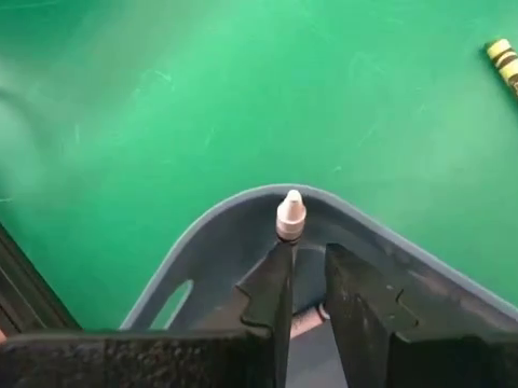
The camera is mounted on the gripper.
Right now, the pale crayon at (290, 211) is 0.8 inches from the gripper tips.
